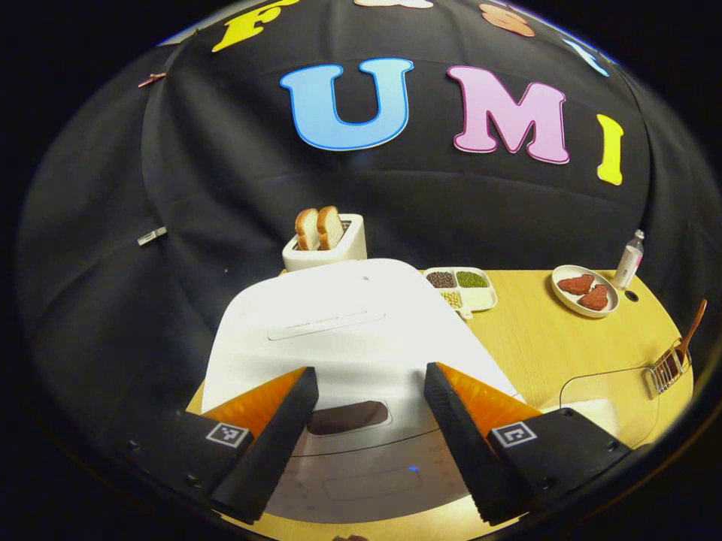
Q: What's the camera's distance to the spot at (325,99)?
A: 43 cm.
Q: At what distance from the camera does the spot at (377,134) appear?
A: 47 cm.
Q: Which one is farther, camera-wise: the spot at (174,231) or the spot at (311,222)?
A: The spot at (174,231).
Q: please estimate depth for the spot at (543,380)
A: 27 cm.
Q: The spot at (192,228) is how far from the camera?
A: 62 cm.
Q: Tell me if the spot at (277,113) is beyond 30 cm from the camera. Return a boolean.
A: True
